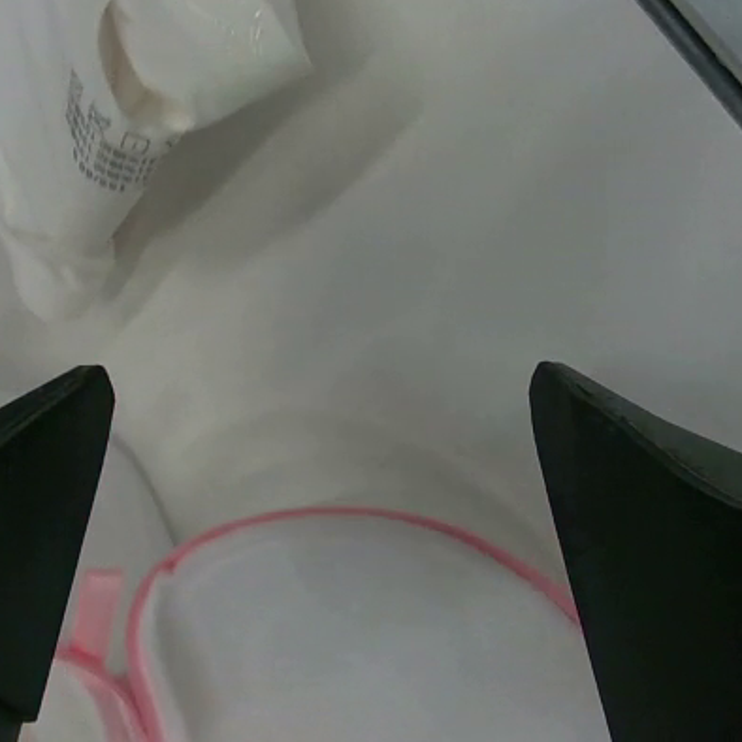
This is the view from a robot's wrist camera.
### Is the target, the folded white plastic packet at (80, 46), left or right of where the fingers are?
left

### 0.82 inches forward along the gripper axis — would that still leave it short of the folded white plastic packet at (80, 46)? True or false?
true

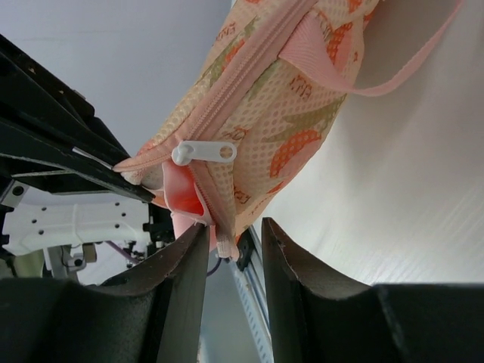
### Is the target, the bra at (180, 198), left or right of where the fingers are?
left

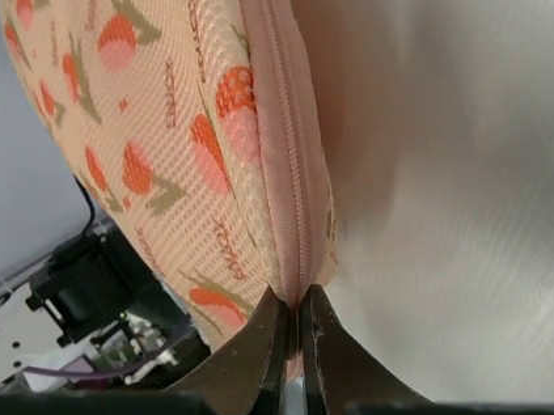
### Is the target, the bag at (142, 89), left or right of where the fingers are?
left

